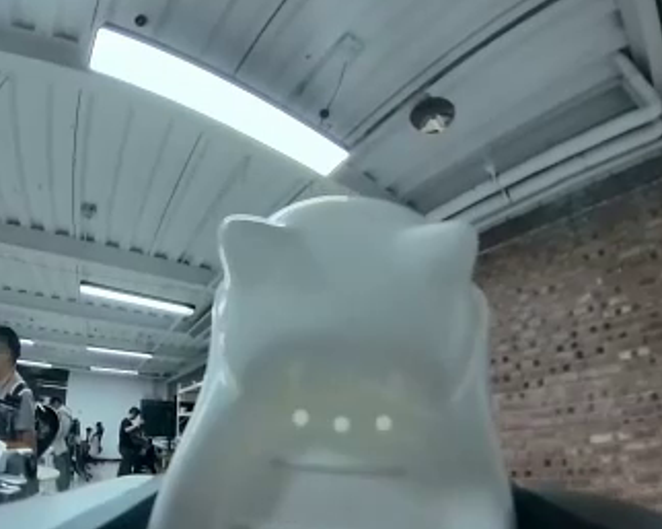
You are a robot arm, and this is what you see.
Which has the lower depth value, the spot at pixel (502, 268) or the spot at pixel (523, 359)?
=> spot at pixel (523, 359)
Please report the distance between the lens and the spot at pixel (434, 140). In meters, please. Just the number.
=> 1.82
Which is nearer to us in this shot, the spot at pixel (303, 122) or the spot at pixel (130, 264)?
=> spot at pixel (303, 122)
